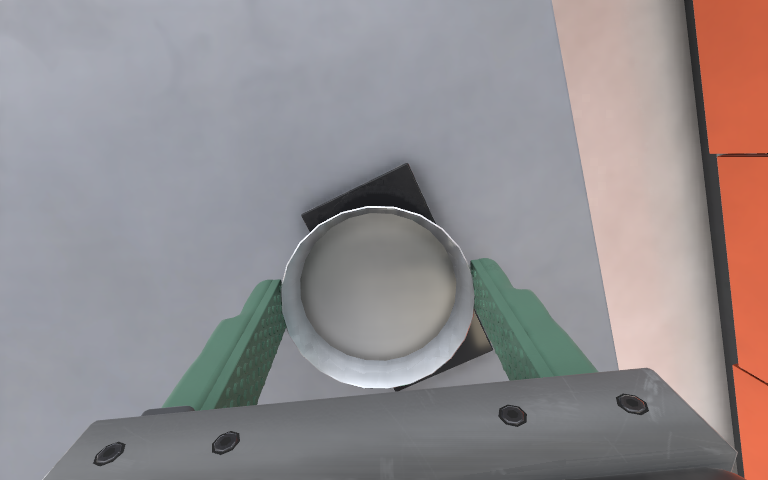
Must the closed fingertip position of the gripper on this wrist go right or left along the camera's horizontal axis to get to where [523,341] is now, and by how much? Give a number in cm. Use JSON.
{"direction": "right", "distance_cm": 4.1}

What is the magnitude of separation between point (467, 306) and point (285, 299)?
0.249ft

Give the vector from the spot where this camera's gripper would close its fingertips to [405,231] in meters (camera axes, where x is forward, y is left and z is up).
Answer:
(0.000, -0.012, 0.025)

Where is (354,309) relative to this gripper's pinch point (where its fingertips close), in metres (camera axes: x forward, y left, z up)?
(0.008, 0.011, -0.010)

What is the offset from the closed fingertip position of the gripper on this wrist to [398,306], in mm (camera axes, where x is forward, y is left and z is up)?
(8, -9, -9)

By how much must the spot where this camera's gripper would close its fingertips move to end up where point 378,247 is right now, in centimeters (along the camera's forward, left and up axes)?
(0.2, 0.0, 1.8)

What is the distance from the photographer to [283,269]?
0.217 meters

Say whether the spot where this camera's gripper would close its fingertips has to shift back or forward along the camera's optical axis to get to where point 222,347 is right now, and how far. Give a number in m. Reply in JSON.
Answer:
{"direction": "back", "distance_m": 0.047}

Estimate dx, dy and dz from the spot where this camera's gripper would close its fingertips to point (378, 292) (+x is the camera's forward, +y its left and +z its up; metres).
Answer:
(0.006, 0.000, -0.002)

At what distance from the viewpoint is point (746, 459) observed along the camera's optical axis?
111.6 cm

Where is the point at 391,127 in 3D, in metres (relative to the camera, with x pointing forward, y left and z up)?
(0.200, -0.004, 0.060)

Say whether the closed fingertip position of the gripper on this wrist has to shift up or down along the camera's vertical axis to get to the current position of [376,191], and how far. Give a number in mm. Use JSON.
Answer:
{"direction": "up", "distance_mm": 47}

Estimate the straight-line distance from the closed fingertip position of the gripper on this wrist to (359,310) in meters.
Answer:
0.016

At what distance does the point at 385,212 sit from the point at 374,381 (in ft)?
0.243

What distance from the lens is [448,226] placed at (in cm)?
21.2

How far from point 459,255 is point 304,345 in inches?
3.00

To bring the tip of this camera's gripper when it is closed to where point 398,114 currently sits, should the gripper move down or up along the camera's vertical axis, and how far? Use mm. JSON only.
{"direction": "up", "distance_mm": 88}

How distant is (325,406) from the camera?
0.072 m

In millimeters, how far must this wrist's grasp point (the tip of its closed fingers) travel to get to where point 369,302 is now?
11

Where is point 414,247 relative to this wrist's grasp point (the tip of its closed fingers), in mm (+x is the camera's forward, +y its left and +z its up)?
(2, -16, 18)
